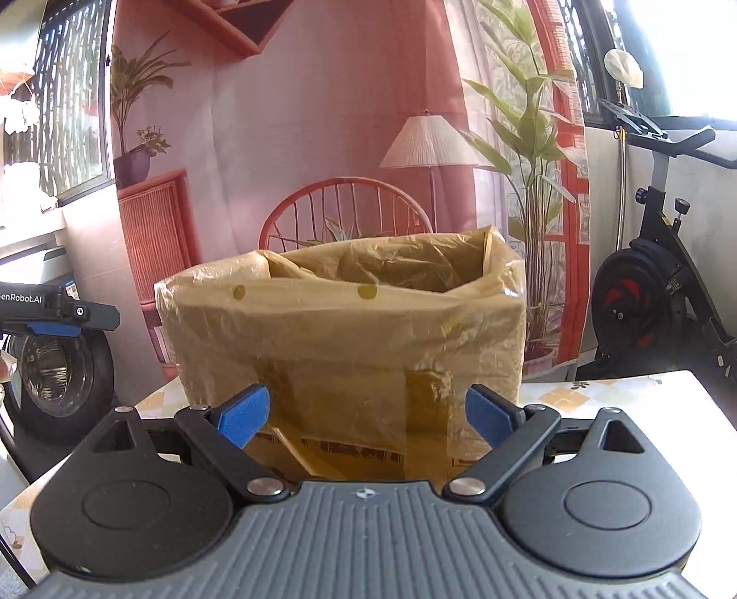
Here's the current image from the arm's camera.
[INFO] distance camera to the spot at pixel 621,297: 95.7 centimeters.
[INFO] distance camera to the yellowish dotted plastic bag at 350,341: 20.3 centimeters.
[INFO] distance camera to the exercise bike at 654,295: 79.0 centimeters.
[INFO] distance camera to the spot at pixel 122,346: 108.0 centimeters.
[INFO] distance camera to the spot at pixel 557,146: 73.1 centimeters.
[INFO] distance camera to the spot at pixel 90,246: 95.1 centimeters.
